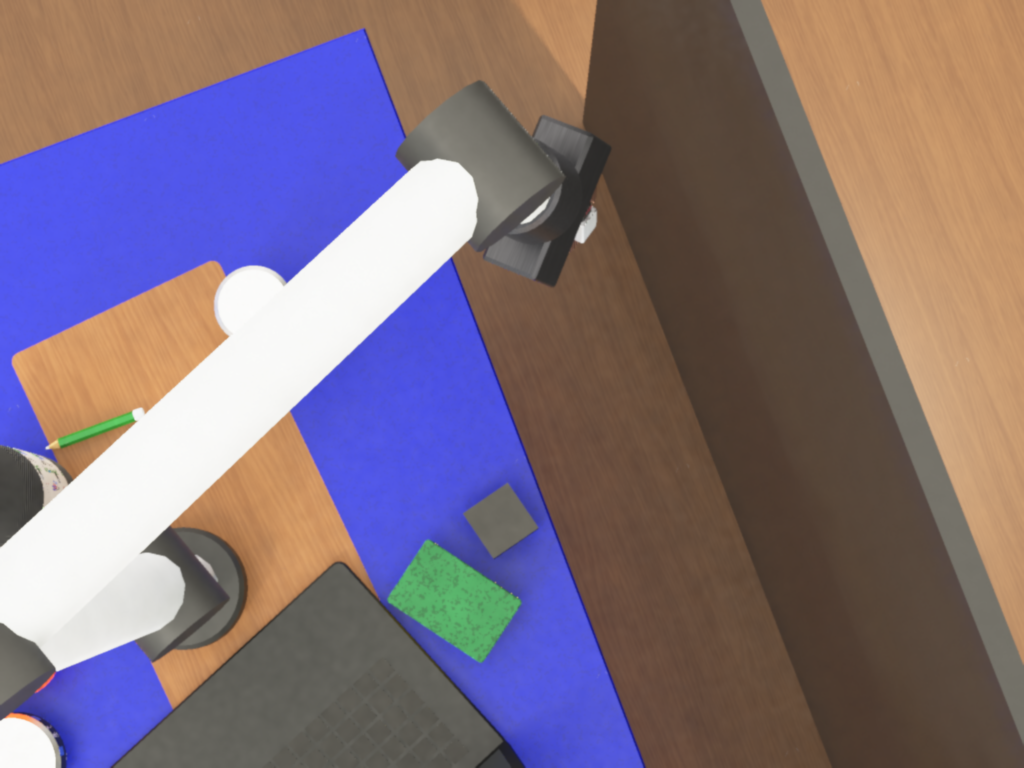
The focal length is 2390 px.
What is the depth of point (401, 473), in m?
2.110
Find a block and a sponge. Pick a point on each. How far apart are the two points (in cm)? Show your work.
Block: at (500, 521), depth ≈ 205.9 cm
Sponge: at (454, 600), depth ≈ 206.3 cm
Difference in the image plane ≈ 7.9 cm
Depth difference = 206.3 - 205.9 = 0.4 cm
Distance = √(difference in the image plane² + depth difference²) = √(7.9² + 0.4²) = 7.9 cm
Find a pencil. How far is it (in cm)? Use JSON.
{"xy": [97, 429], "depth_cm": 210.5}
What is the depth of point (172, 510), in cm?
150.4
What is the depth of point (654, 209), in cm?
261.6
